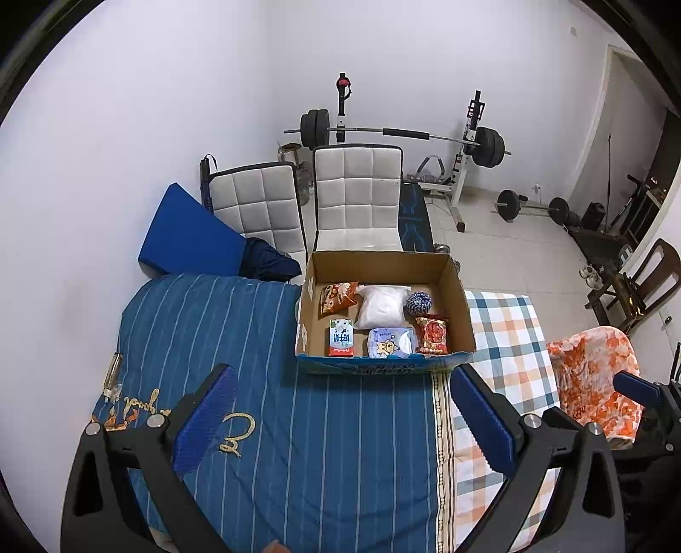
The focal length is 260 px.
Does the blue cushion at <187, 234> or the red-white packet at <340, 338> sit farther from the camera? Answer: The blue cushion
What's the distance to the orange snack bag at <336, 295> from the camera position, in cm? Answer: 58.5 cm
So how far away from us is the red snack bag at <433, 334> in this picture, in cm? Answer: 53.6 cm
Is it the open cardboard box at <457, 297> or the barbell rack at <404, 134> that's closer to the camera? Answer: The open cardboard box
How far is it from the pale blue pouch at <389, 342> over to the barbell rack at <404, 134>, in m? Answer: 1.601 m
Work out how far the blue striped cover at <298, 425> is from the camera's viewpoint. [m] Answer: 0.454 m
